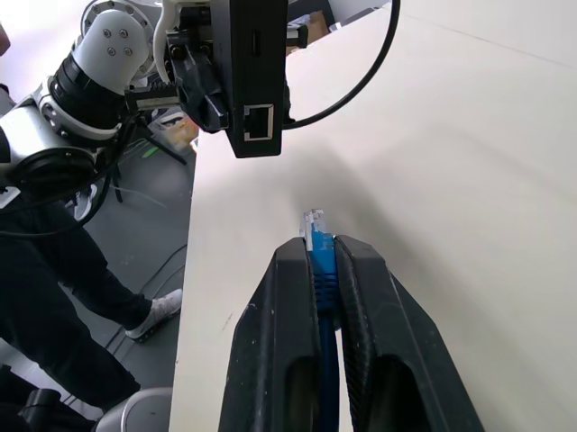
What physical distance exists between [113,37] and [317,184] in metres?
0.189

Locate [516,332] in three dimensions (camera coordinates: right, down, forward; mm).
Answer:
(112, 56, 169)

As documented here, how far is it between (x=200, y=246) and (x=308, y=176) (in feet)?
0.386

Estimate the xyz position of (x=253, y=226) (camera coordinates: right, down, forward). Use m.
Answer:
(-0.026, 0.009, 0.312)

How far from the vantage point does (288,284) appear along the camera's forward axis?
2.73 inches

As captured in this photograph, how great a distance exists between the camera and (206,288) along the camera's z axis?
0.281 m

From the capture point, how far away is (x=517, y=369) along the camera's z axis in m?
0.159

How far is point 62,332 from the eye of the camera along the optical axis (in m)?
0.890

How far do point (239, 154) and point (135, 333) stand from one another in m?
1.228

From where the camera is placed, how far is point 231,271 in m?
0.283

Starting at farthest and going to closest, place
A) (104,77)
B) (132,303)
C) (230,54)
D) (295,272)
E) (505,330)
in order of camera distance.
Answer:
1. (132,303)
2. (104,77)
3. (505,330)
4. (230,54)
5. (295,272)

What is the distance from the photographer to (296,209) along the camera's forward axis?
303 mm

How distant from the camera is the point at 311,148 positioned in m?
0.366

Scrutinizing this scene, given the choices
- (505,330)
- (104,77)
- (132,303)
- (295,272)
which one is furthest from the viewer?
(132,303)

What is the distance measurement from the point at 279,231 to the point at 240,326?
0.223 metres

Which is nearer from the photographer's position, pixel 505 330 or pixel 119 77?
pixel 505 330

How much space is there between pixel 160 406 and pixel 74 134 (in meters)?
0.271

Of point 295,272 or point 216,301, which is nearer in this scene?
point 295,272

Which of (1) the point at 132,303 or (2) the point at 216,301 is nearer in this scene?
(2) the point at 216,301

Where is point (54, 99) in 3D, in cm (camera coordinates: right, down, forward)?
(-17.1, -8.7, 26.2)

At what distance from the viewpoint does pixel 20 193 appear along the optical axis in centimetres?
28.0

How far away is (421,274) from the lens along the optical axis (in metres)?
0.210

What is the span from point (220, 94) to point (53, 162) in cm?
19.2
